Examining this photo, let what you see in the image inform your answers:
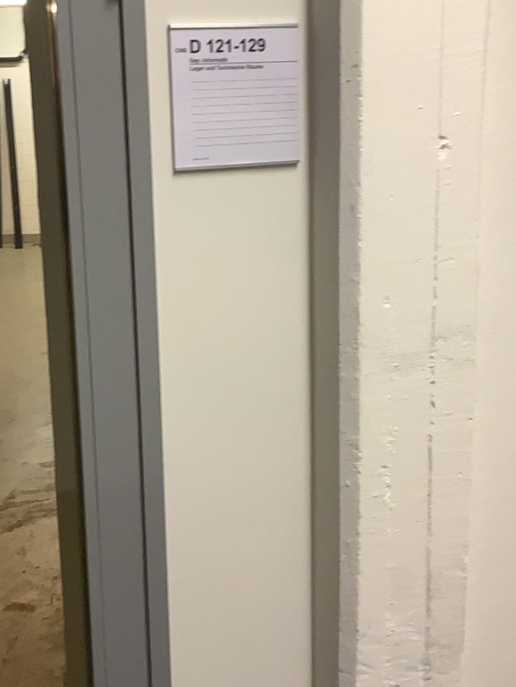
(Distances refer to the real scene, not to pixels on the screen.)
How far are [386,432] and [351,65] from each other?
1.93 feet

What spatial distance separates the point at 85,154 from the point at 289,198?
0.34 m

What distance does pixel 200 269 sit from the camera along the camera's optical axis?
4.86 feet

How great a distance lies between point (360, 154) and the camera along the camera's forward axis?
141 centimetres

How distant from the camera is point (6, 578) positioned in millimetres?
3734

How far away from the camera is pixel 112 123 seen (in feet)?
4.42

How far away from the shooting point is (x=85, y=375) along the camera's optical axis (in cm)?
145

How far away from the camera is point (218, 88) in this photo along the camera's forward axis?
141 centimetres

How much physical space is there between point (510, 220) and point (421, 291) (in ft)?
0.69

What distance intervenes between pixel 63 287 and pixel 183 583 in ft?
2.12

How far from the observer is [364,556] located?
1604 mm

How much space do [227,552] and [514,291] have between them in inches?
26.1

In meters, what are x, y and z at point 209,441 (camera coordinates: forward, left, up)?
(1.57, 0.08, -0.16)

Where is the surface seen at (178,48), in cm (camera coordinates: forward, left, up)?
(137, 12, 44)

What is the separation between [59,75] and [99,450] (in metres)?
0.61

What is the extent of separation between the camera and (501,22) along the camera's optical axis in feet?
4.84

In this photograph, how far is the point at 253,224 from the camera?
150 centimetres

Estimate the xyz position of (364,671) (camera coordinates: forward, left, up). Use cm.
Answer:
(167, -18, -56)

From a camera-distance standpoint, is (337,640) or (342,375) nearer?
(342,375)
